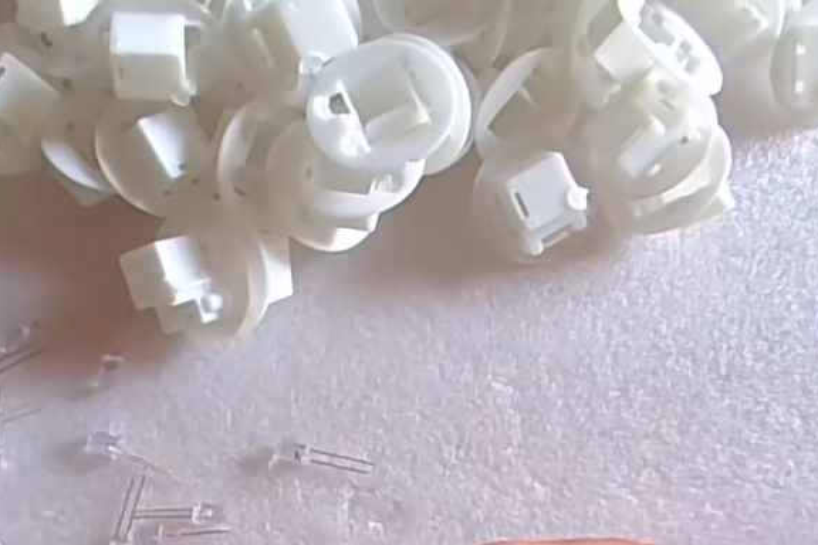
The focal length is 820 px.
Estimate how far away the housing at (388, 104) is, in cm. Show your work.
Opposite edges: (306, 104), (471, 104)
True span ≈ 3.8 cm
Span in the image = 471 - 306 = 165 px
Depth = focal length × true span / span in the image = 820 × 3.8 / 165 = 18.9 cm
